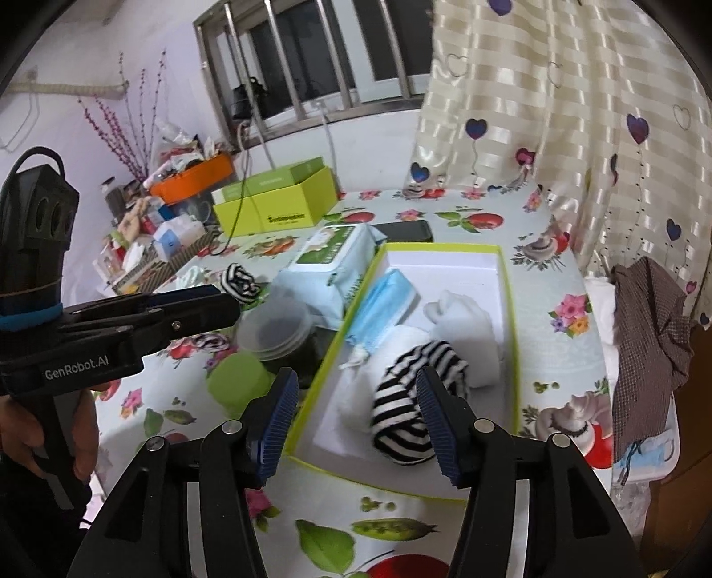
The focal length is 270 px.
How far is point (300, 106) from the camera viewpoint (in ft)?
1.829

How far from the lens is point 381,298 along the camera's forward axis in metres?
0.254

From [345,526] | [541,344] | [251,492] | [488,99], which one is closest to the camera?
[345,526]

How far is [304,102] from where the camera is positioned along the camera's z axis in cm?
56.3

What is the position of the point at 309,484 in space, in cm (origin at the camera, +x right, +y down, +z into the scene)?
(-3.5, 13.9, 17.3)

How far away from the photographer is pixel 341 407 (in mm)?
205

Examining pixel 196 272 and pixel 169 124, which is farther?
pixel 169 124

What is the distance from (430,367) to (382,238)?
276mm

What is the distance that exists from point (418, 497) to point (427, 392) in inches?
3.84

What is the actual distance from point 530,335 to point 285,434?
9.60 inches

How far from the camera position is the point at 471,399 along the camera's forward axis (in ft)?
0.642

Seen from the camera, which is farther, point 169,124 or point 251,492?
point 169,124

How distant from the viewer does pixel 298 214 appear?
53.6 cm

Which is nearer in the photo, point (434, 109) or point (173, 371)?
point (173, 371)

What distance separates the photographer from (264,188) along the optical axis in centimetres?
51.2

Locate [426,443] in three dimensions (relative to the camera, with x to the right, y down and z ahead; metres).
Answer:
(0.049, 0.097, 0.165)

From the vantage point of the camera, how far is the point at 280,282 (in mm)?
295

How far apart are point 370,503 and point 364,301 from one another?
0.187 m

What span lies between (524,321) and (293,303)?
9.21 inches

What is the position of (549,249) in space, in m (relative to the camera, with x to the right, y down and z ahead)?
(0.257, -0.070, 0.292)

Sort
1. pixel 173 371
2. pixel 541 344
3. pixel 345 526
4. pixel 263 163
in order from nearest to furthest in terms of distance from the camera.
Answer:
pixel 345 526 < pixel 541 344 < pixel 173 371 < pixel 263 163

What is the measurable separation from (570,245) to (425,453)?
0.573 m

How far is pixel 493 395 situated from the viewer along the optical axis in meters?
0.191
